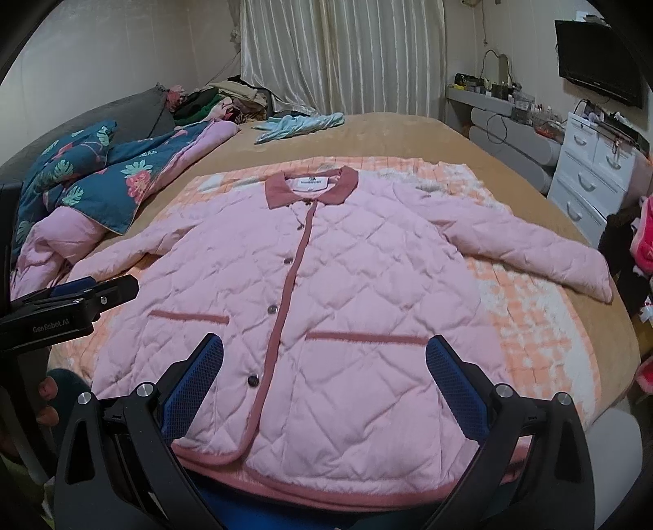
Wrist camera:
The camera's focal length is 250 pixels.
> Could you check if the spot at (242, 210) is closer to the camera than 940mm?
Yes.
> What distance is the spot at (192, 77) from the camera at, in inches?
Maybe 78.7in.
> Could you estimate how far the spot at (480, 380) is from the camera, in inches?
I'd estimate 2.8in.
